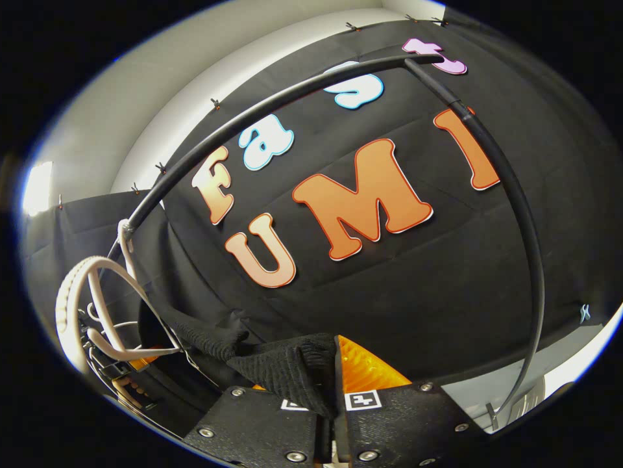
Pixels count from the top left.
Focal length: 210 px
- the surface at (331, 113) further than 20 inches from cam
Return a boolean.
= true
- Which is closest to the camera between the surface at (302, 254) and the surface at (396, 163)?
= surface at (396, 163)
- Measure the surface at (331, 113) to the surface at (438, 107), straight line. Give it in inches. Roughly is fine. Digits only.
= 15
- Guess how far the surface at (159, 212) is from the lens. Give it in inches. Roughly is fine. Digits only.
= 39
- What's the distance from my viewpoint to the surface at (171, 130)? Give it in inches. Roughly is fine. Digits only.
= 38
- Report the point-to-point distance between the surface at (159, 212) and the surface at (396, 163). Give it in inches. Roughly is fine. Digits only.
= 49
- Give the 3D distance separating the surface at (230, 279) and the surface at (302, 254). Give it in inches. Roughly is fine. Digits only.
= 18
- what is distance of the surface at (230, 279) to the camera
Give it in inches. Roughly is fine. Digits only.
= 37
